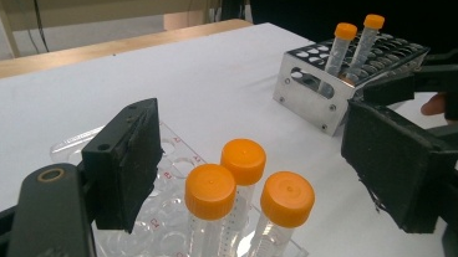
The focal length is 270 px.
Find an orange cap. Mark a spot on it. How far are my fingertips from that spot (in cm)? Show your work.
Where the fingertips would meet: at (247, 116), depth: about 11.2 cm
Orange cap: at (286, 196), depth: about 10.7 cm
Forward = object depth - fingertip depth = 10.7 - 11.2 = -0.5 cm
Right of the fingertips: about 1.5 cm
Down from the fingertips: about 3.2 cm
Distance = sqrt(forward^2 + right^2 + down^2) = sqrt((-0.5)^2 + 1.5^2 + 3.2^2) = 3.6 cm
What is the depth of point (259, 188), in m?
0.26
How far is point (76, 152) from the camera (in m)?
0.18
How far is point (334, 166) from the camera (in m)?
0.29
